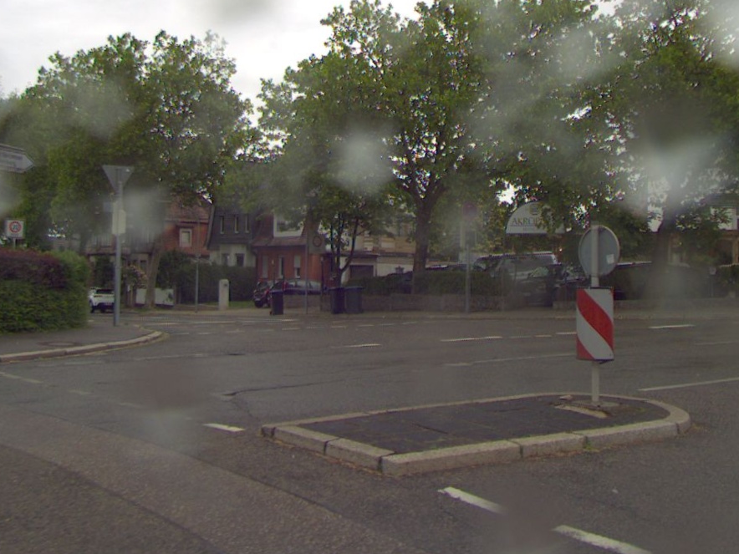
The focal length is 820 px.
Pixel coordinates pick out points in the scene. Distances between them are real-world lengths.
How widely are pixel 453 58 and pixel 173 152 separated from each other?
2671 cm

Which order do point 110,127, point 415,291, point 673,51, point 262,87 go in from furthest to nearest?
1. point 110,127
2. point 415,291
3. point 262,87
4. point 673,51

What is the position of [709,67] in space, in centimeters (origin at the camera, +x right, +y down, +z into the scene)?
(1052, -630, 2623)

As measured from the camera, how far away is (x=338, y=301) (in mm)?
33939

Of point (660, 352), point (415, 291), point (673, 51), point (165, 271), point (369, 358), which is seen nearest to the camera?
point (660, 352)

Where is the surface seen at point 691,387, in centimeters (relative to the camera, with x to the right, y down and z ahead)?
(256, 84, 691)

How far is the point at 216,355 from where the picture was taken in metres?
12.7

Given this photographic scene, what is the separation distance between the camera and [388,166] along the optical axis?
36.0 meters

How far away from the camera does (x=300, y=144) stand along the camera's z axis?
28.9 metres

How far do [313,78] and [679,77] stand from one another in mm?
12187

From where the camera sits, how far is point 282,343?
15.2m

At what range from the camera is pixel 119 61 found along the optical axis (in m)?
48.3

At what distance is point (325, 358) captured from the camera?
1230cm

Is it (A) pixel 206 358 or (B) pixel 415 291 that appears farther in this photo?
(B) pixel 415 291

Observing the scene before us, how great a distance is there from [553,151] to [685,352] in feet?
66.6

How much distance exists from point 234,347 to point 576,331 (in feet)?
27.7

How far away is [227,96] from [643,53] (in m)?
27.1

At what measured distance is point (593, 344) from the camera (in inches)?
283

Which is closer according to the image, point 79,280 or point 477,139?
point 79,280

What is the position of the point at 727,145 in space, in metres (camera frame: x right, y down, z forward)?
(10.14, -3.63, 24.19)

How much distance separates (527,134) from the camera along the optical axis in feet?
83.5

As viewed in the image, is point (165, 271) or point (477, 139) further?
point (165, 271)

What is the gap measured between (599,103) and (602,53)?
1493 millimetres
